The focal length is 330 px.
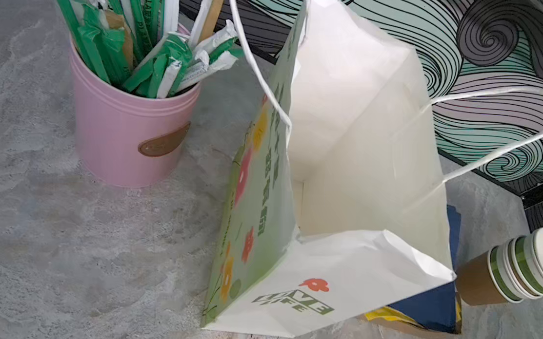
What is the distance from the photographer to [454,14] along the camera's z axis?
20.06 inches

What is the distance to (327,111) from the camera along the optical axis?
1.237 feet

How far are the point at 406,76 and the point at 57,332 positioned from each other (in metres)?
0.387

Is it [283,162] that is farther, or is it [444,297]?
[444,297]

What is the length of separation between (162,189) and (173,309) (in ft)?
0.436

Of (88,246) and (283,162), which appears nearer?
(283,162)

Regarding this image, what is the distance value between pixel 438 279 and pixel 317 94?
0.226m

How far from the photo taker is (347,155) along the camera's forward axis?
380 mm

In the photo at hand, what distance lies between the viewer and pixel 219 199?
448 millimetres

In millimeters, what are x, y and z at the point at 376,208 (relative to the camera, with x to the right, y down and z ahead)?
(98, 34, 291)

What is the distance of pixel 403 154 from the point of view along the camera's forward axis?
26.8cm

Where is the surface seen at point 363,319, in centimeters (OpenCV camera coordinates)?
(12.9, 19.7, 43.9)

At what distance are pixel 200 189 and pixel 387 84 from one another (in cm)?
26.2

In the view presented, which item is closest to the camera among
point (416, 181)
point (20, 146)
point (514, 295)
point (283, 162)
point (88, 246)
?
point (283, 162)

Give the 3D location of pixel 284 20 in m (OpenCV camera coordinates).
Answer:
(0.027, -0.244, 0.592)

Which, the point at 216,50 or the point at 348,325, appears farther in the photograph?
the point at 348,325

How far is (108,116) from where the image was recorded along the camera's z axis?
0.317m

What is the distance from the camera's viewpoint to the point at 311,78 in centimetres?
34.0

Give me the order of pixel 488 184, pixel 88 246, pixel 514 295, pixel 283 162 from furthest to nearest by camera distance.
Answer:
1. pixel 488 184
2. pixel 514 295
3. pixel 88 246
4. pixel 283 162

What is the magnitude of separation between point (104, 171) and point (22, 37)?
0.198 meters

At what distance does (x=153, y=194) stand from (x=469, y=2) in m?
0.542

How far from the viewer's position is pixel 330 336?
41.3 cm

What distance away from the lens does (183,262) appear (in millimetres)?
397
